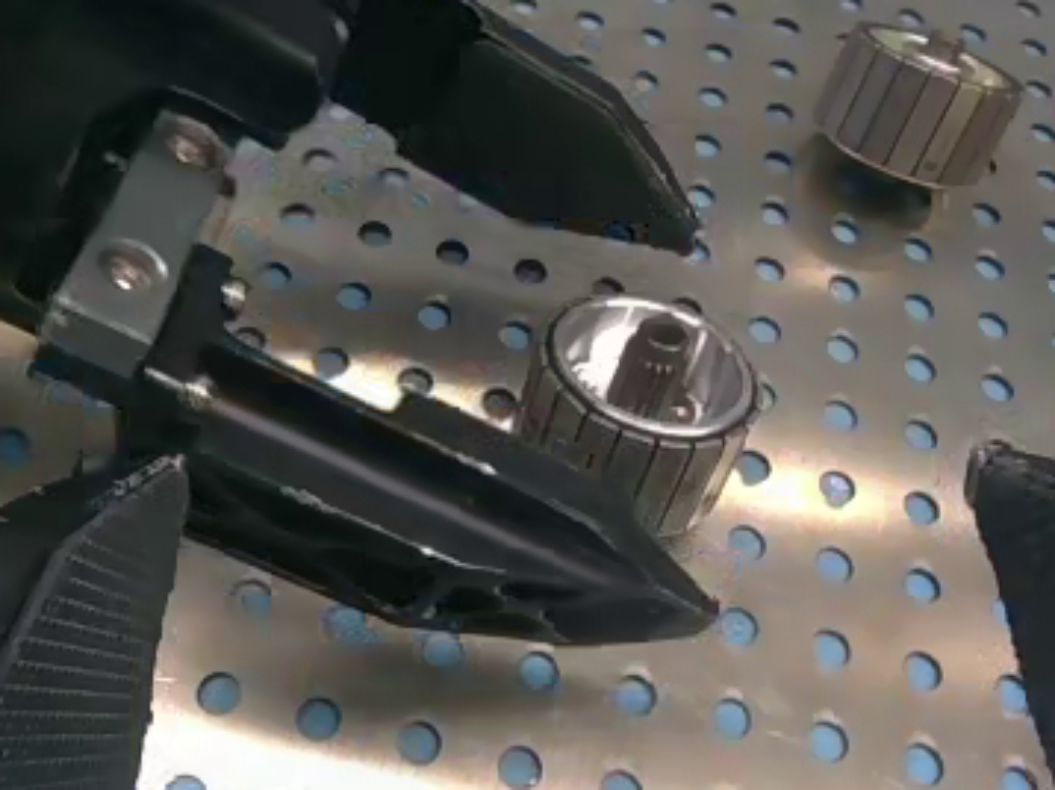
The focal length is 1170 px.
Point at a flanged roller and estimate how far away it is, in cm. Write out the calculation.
Location: (915, 107)
Edge pixels: (836, 66), (998, 143)
Size in the image = √((998 − 836)² + (143 − 66)²) = 179 px
Real size ≈ 3.7 cm
Distance from the camera = focal length × real size ÷ size in the image = 1170 × 3.7 ÷ 179 = 24.2 cm
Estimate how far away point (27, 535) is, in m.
0.08
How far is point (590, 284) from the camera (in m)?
0.23
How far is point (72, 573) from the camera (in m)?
0.08
